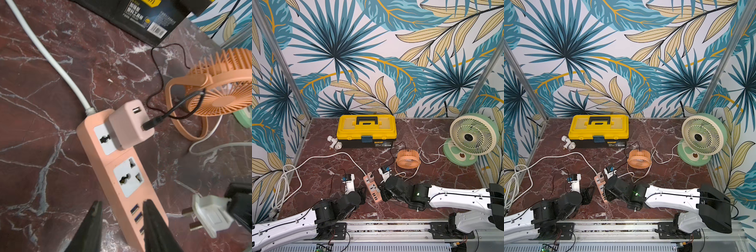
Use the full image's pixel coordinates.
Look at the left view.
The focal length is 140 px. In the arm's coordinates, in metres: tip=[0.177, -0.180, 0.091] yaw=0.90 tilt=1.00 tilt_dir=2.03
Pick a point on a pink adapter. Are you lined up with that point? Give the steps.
Pink adapter: at (128, 124)
Where the gripper would land if lowered vertically: (80, 198)
Offset right in the picture ~ 0.018 m
Offset up in the picture ~ 0.066 m
Picture right, in the arm's axes = (cos(yaw), sin(yaw)) = (cos(0.90), sin(0.90)) = (0.622, 0.783)
Picture up, in the arm's axes = (-sin(yaw), cos(yaw)) = (-0.783, 0.622)
Move = offset right * picture right + offset up * picture up = 0.018 * (0.622, 0.783) + 0.066 * (-0.783, 0.622) = (-0.040, 0.055) m
Target = tip + move = (0.177, -0.180) + (-0.040, 0.055) = (0.137, -0.125) m
Distance to move = sqrt((-0.040)**2 + 0.055**2) = 0.068 m
Lined up (within 0.02 m)? 0.068 >= 0.02, so no
